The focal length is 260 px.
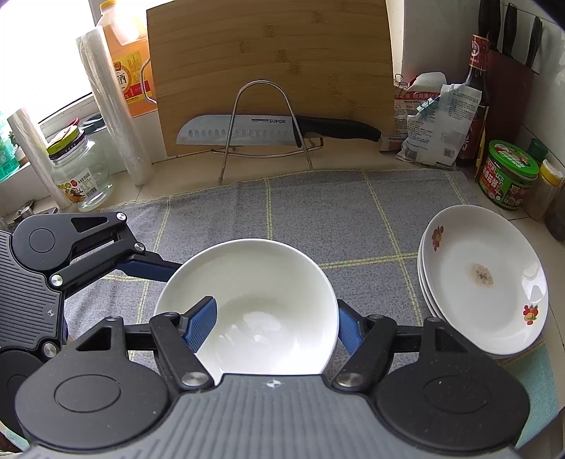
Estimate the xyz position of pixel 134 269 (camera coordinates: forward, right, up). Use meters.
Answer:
(0.150, -0.089, -0.019)

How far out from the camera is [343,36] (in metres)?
0.27

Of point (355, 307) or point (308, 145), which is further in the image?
point (308, 145)

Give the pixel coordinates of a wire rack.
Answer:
[233,114]

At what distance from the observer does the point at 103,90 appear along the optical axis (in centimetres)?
28.4

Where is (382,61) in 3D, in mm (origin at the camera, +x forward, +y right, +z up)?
(290, 158, 260)

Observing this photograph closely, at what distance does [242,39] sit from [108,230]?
306 millimetres

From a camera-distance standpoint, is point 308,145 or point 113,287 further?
point 308,145

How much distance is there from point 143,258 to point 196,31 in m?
0.33

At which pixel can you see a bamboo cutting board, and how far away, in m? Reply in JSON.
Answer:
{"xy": [268, 64], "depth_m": 0.299}

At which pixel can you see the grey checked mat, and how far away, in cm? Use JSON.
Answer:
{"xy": [318, 212], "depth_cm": 33.2}

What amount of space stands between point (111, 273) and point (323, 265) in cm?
27.0

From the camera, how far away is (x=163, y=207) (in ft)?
1.21

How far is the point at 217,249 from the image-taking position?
0.16 m

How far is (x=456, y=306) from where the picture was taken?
20.9 centimetres

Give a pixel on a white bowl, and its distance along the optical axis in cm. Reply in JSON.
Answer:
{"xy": [261, 282], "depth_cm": 16.2}

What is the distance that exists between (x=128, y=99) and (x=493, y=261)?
1.990 ft

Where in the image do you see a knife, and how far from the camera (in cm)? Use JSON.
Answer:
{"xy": [240, 132], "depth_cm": 34.6}

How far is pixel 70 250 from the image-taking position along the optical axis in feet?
0.38

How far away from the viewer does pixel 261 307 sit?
162mm

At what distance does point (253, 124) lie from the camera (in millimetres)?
338

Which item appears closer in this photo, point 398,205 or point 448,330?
point 448,330

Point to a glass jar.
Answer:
(78, 177)
